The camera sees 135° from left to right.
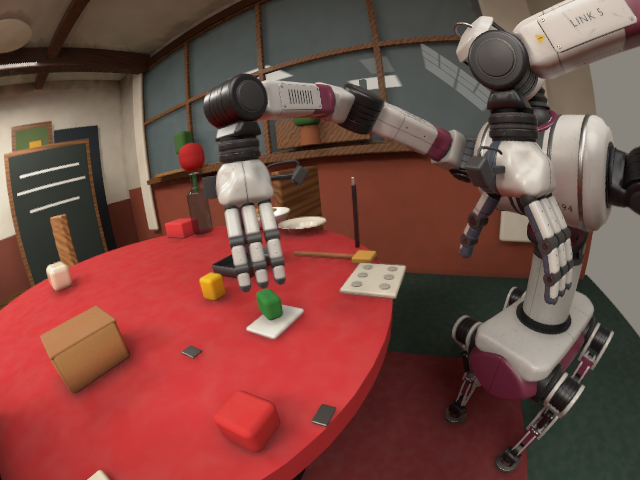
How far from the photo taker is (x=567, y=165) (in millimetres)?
315

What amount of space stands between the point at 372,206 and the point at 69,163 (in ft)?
12.422

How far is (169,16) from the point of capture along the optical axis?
6.828 ft

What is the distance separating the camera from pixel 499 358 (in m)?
0.552

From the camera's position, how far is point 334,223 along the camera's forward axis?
8.195 ft

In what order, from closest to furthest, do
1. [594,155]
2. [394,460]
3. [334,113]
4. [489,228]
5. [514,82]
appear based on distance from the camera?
1. [514,82]
2. [594,155]
3. [334,113]
4. [394,460]
5. [489,228]

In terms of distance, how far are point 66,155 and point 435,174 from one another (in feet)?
13.989

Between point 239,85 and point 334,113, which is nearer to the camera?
point 239,85

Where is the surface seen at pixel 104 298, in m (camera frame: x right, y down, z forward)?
(-0.565, 0.153, 0.545)

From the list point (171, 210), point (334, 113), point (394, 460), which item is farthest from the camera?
point (171, 210)

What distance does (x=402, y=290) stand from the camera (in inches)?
80.26

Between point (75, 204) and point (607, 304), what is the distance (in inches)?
223.16

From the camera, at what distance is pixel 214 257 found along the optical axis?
0.799 m

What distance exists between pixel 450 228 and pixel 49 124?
17.375 ft

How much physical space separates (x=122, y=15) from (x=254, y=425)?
3695mm

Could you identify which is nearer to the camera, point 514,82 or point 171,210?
point 514,82

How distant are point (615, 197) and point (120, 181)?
17.479 feet

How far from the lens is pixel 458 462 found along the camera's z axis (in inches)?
26.01

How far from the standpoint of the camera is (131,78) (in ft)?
10.373

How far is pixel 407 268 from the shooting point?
91.82 inches

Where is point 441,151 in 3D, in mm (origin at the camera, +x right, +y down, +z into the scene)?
(299, -217, 599)

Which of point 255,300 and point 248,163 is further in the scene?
point 255,300

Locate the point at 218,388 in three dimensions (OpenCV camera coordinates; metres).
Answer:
(-0.128, 0.187, 0.292)
